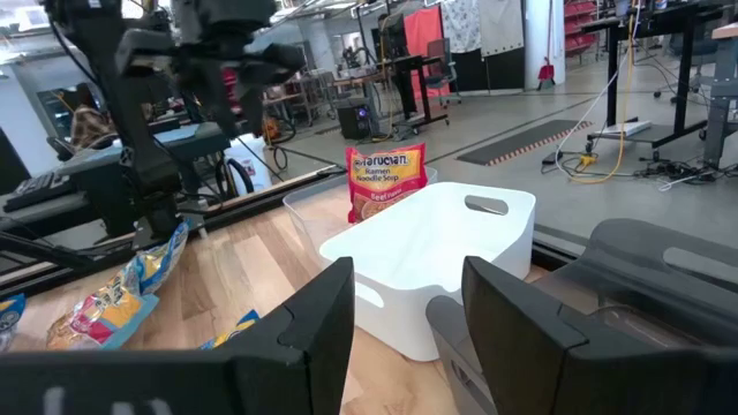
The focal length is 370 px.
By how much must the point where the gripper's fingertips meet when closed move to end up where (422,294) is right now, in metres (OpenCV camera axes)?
(0.026, 0.043, 0.165)

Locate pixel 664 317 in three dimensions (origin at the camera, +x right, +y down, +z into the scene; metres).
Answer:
(0.224, 0.082, 0.285)

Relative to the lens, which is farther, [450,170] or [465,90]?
[465,90]

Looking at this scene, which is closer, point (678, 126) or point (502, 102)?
point (678, 126)

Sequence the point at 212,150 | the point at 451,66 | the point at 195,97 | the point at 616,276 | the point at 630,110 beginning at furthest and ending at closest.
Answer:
1. the point at 451,66
2. the point at 630,110
3. the point at 212,150
4. the point at 195,97
5. the point at 616,276

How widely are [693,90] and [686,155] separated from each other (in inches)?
23.31

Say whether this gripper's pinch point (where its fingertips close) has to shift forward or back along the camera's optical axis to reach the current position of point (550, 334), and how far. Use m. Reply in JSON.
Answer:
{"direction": "back", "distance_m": 0.045}

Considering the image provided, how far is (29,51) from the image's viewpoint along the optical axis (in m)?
3.66

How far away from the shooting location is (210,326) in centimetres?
40.5

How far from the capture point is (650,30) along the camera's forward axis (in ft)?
7.30

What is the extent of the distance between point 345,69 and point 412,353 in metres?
4.88

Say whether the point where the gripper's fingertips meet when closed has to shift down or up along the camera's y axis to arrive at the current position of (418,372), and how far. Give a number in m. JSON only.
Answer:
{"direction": "down", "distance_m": 0.111}

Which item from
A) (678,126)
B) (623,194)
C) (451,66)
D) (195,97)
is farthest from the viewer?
(451,66)

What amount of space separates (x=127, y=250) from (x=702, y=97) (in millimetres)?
3735

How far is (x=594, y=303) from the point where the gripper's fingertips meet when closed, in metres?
0.27

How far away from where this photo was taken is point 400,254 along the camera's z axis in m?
0.44

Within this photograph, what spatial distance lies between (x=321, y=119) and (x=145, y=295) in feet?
15.60

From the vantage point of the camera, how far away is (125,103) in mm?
563

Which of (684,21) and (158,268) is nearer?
(158,268)

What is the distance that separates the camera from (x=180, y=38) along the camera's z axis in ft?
1.18

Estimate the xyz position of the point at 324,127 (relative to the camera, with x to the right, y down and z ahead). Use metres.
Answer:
(-0.634, -1.098, 4.955)

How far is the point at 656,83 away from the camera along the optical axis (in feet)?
11.42

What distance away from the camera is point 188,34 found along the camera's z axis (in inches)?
14.27

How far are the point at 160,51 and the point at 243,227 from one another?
34.6 centimetres

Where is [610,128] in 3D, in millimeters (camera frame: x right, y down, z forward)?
(1793, -620, 2807)

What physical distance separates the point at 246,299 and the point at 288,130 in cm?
454.3

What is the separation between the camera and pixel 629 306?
305 millimetres
